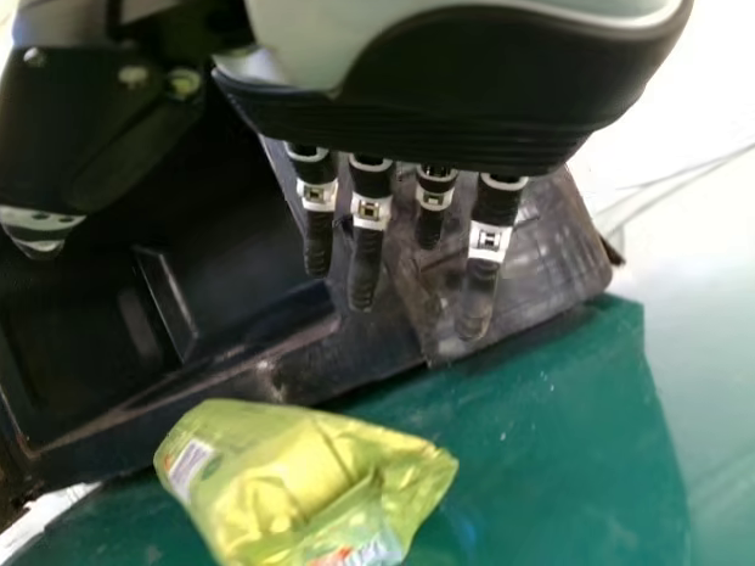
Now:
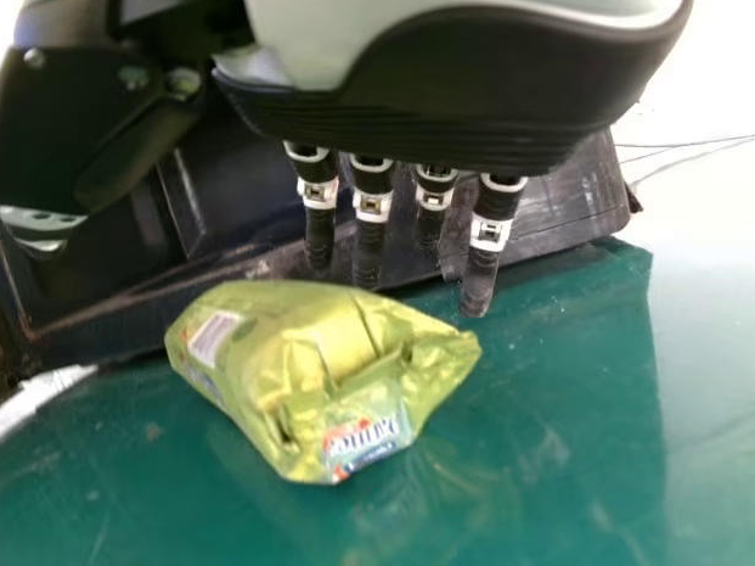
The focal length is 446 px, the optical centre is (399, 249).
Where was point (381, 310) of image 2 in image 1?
[347, 434]
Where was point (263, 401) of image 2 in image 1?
[231, 547]
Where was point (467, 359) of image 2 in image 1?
[444, 474]
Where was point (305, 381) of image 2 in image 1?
[275, 520]
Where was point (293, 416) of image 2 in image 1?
[261, 562]
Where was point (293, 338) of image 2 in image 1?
[256, 477]
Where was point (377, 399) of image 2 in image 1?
[357, 524]
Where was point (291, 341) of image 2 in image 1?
[254, 480]
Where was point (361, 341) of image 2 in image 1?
[331, 468]
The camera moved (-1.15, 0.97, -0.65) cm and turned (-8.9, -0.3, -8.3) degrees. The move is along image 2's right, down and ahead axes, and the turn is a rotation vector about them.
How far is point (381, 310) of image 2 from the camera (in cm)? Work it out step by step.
In image 1: (347, 434)
Lens distortion: too large to triangulate
Depth ≈ 10.7 cm
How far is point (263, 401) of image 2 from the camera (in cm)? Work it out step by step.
In image 1: (231, 547)
Lens distortion: too large to triangulate
Depth ≈ 8.2 cm
